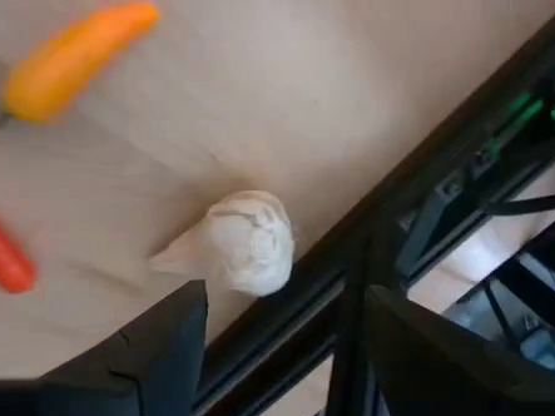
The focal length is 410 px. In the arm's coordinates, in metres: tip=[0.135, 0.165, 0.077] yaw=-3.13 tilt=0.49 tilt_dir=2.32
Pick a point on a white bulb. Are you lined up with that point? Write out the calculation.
White bulb: at (238, 241)
Where the gripper would land: (207, 147)
Error right in the image ≈ 0.003 m
Error up in the image ≈ -0.026 m
Image right, in the arm's axes = (cos(yaw), sin(yaw)) = (cos(-3.13), sin(-3.13)) = (-1.000, -0.012)
Image up, in the arm's axes = (-sin(yaw), cos(yaw)) = (0.012, -1.000)
Move = error right × image right + error up × image up = 0.003 × (-1.000, -0.012) + (-0.026) × (0.012, -1.000) = (-0.003, 0.026) m
Goal = tip + move = (0.135, 0.165) + (-0.003, 0.026) = (0.132, 0.191) m
Distance to move = √((-0.003)² + 0.026²) = 0.026 m
Lined up (within 0.02 m)? 0.026 ≥ 0.02, so no
